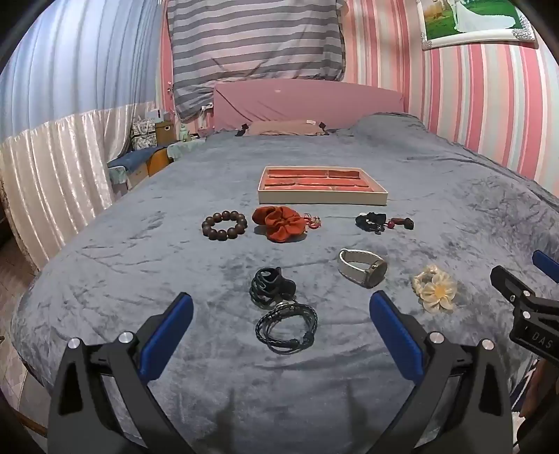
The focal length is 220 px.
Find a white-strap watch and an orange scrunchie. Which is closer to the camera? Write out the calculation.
White-strap watch: pixel (369, 278), depth: about 27.7 cm
Orange scrunchie: pixel (284, 222), depth: about 38.9 cm
Comparison: 27.7 < 38.9
Closer to the camera: white-strap watch
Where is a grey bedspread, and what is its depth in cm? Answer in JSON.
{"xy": [233, 396], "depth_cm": 15.8}
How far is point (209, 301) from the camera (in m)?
0.264
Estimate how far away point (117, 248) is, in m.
0.358
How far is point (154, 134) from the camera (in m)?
1.766
